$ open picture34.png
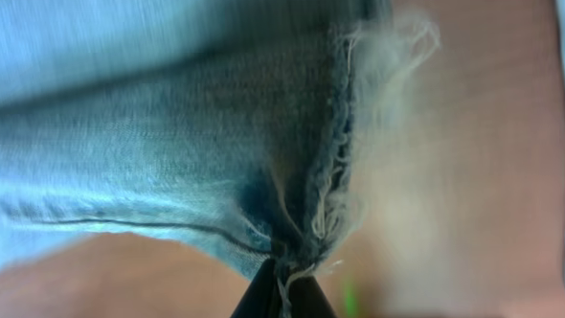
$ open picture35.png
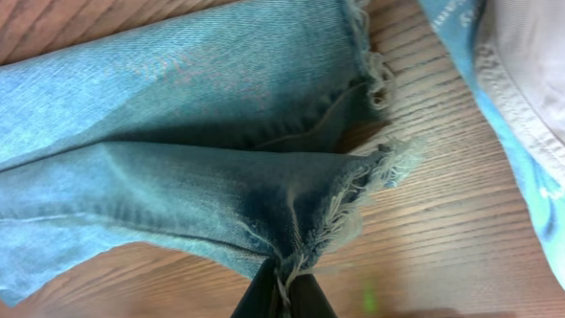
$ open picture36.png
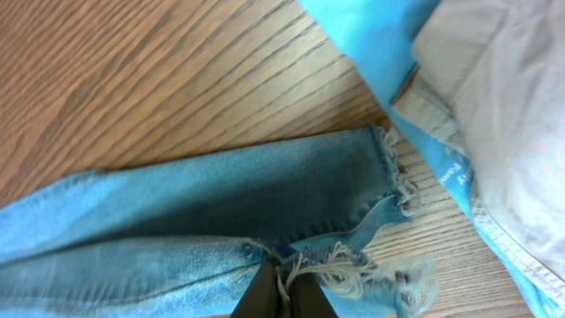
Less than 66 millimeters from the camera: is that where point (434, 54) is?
No

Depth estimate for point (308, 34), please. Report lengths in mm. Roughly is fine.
176 millimeters

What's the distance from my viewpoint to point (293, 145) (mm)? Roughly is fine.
208 millimeters

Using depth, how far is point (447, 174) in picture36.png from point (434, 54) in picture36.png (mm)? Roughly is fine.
78 millimeters

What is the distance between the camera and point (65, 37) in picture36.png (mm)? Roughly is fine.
217 millimeters

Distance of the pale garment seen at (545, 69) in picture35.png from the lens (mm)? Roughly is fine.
121 millimeters

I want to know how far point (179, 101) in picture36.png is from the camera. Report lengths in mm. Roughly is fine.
216 millimeters

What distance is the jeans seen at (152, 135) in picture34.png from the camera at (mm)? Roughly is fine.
138 millimeters

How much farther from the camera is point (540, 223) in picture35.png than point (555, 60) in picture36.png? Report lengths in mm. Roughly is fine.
55 millimeters

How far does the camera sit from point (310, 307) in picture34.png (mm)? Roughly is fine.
62 millimeters

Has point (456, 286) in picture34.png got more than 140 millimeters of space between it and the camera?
Yes

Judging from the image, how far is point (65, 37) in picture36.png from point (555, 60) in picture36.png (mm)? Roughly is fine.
287 millimeters

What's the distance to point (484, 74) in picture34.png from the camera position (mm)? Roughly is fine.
106 millimeters

